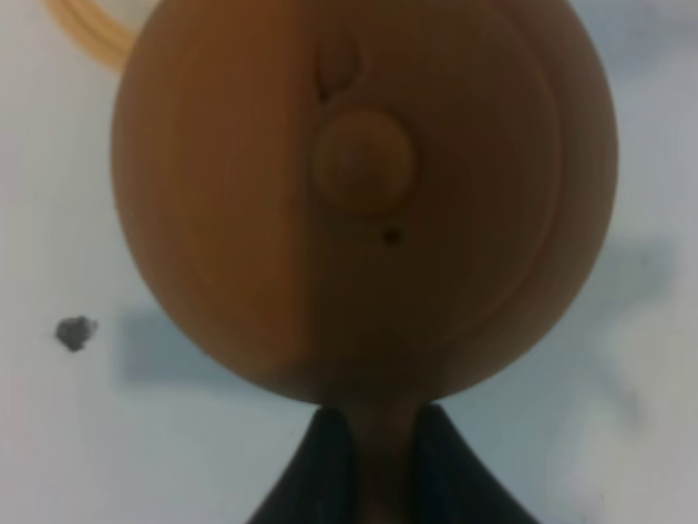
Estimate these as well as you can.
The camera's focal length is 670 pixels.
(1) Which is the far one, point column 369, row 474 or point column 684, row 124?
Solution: point column 684, row 124
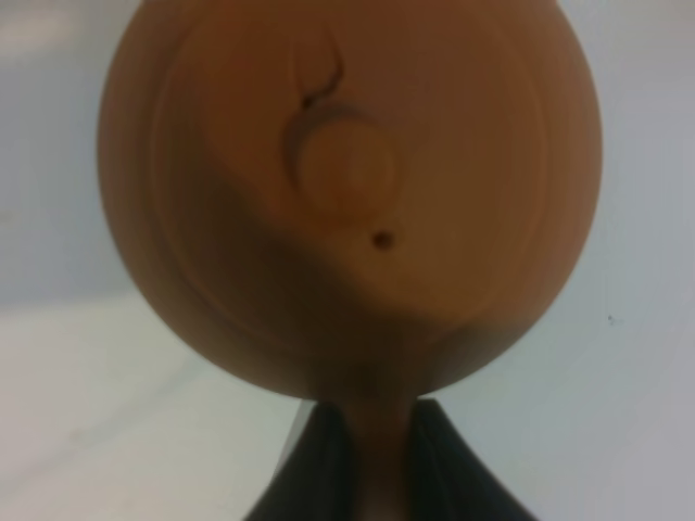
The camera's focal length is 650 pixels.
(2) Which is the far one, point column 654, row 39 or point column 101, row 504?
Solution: point column 101, row 504
